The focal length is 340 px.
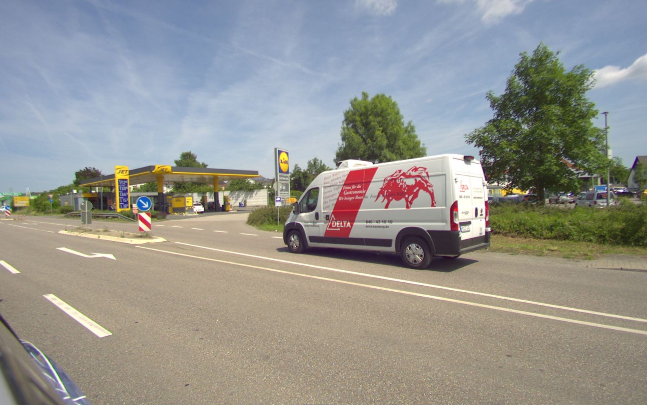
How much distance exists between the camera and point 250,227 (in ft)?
76.4

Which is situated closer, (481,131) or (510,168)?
(510,168)

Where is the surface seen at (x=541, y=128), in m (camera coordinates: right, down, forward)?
(11.22, -3.57, 16.94)

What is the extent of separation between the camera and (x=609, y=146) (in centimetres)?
1846

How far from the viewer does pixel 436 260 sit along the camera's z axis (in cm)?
854

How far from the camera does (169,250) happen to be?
11479mm

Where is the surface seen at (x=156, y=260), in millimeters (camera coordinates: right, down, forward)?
(-4488, 1592, 9294)

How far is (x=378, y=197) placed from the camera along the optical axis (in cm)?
813

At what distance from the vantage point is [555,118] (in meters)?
16.7

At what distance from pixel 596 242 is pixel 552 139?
9496 millimetres

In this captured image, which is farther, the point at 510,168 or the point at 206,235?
the point at 206,235

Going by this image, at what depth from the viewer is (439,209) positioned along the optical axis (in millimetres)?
7055

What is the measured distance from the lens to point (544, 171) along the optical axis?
688 inches

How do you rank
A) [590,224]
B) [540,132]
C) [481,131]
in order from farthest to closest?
[481,131] → [540,132] → [590,224]

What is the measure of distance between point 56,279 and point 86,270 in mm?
960

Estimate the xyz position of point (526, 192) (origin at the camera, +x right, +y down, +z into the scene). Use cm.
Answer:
(475, -19, 768)

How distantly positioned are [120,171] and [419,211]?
4130 cm

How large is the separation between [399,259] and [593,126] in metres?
14.6

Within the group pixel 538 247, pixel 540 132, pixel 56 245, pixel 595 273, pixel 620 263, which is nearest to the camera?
pixel 595 273

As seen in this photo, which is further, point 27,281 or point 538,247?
point 538,247

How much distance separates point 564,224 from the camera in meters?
12.8

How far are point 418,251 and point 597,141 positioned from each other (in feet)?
54.5

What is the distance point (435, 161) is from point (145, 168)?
41367 millimetres
